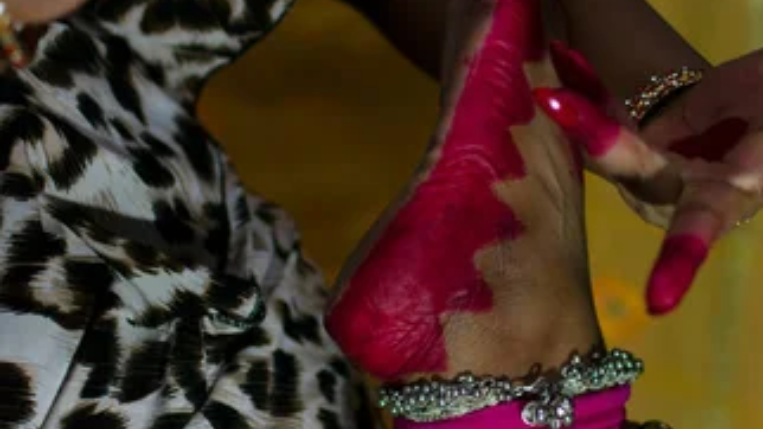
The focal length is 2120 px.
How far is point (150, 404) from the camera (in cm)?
77.7
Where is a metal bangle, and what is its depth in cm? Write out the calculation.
Pixel: (503, 389)
Opposite edges: (382, 406), (640, 373)
Span in pixels = √((640 - 382)² + (406 - 373)²) = 260 px
Physical span ≈ 9.5 cm
Depth = focal length × physical span / span in pixels = 2120 × 9.5 / 260 = 77.5 cm
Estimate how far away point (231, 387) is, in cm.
80.8
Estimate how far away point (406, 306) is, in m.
0.76
